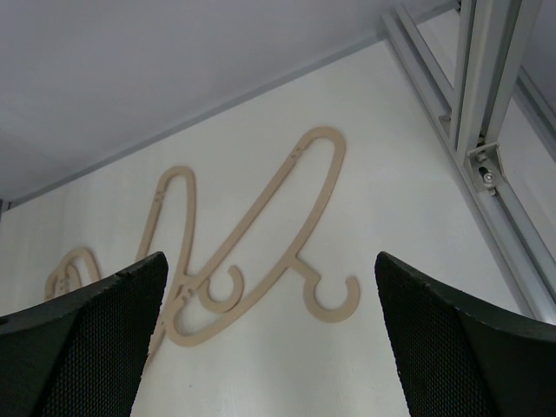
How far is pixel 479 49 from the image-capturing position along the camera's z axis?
0.271m

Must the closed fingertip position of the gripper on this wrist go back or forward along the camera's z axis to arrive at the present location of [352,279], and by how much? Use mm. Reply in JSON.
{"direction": "forward", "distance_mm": 319}

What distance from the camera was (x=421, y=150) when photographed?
499mm

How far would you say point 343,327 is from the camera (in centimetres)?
45.2

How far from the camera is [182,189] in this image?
2.132ft

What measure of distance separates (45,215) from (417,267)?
0.805 m

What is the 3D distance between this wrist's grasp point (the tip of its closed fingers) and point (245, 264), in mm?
400

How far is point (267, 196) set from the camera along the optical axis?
566 millimetres

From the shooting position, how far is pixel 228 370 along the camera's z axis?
0.490 metres

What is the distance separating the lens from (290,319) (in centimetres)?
48.3

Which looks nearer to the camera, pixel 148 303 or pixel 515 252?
pixel 148 303

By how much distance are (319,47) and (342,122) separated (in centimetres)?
16.9

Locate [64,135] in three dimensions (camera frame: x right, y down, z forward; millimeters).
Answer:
(-448, -160, 707)

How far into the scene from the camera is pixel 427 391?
0.322 ft

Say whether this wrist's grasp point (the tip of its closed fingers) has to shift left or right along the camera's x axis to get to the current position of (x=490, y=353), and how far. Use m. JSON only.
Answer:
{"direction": "right", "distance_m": 0.048}

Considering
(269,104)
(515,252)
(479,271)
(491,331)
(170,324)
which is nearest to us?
(491,331)

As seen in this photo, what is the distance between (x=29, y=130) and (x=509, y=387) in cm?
84.5

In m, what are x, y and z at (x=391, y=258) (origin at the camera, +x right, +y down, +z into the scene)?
(0.044, 0.018, 0.133)

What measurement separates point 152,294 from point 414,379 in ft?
0.317

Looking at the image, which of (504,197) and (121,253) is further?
(121,253)

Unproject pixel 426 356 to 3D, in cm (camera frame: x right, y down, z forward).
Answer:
(4.3, 4.2, 9.8)

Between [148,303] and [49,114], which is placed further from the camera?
[49,114]

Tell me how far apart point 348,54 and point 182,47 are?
297mm

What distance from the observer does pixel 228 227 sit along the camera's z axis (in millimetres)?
578

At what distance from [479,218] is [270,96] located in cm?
41.7

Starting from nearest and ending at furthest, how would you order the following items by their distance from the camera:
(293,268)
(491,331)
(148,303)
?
(491,331) → (148,303) → (293,268)

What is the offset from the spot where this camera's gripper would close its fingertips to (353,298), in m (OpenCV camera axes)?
(0.105, 0.097, 0.310)
